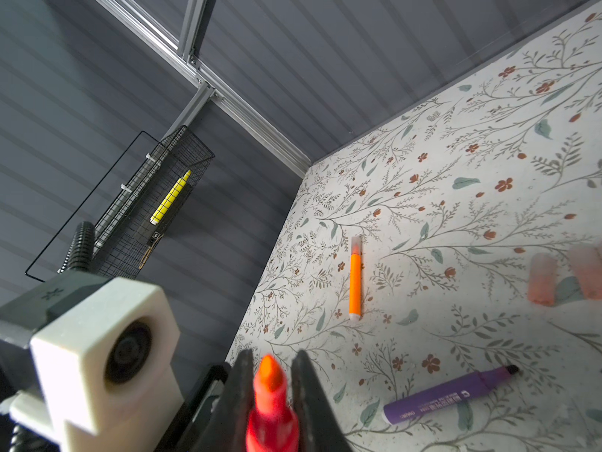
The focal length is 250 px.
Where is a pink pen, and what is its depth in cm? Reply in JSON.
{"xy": [542, 274], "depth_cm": 21.2}
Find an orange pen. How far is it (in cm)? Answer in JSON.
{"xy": [354, 305], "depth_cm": 35.0}
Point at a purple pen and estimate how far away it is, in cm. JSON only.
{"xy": [474, 385], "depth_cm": 20.6}
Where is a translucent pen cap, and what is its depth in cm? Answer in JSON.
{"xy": [356, 239], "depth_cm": 42.3}
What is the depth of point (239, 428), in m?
0.063
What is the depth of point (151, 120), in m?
0.648
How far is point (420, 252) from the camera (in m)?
0.324
